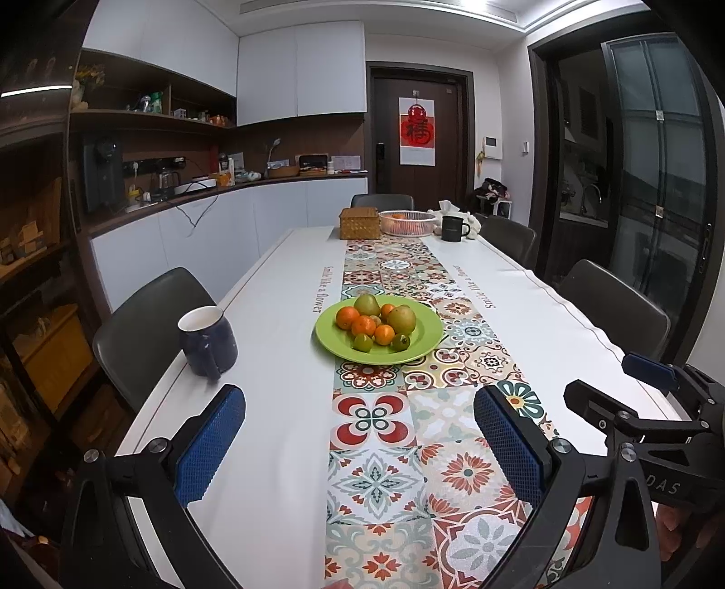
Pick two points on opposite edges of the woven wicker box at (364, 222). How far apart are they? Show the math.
Real size ~ 15.1 cm
Edge pixels: (340, 224), (379, 222)
Apparent size = sqrt((379 - 340)**2 + (224 - 222)**2) = 39 px
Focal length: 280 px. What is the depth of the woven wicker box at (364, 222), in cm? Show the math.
Depth = focal length * real size / apparent size = 280 * 15.1 / 39 = 108.4 cm
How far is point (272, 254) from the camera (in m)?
0.942
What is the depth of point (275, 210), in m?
2.021
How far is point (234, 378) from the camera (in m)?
0.386
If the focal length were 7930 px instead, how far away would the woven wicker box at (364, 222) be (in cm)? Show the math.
Depth = focal length * real size / apparent size = 7930 * 15.1 / 39 = 3070.3 cm
